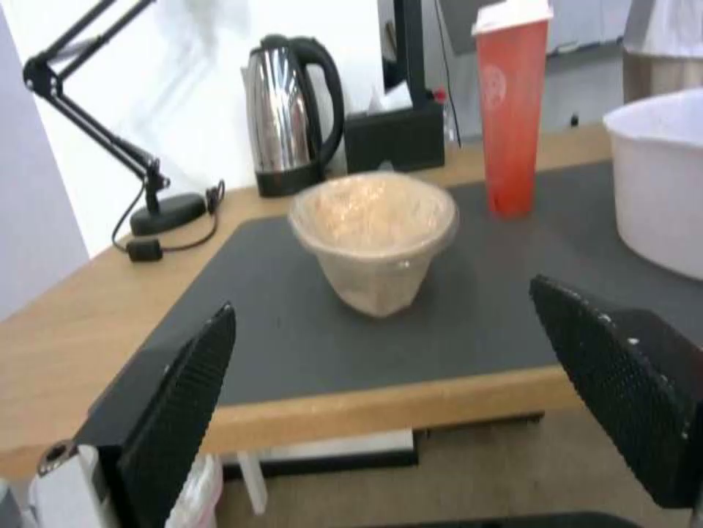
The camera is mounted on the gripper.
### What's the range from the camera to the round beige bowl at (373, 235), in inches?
17.0

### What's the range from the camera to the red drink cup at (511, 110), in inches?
17.0

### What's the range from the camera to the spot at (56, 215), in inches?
35.2

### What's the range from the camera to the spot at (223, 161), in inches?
36.3

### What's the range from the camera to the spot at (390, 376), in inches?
10.7

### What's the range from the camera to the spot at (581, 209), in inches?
18.0

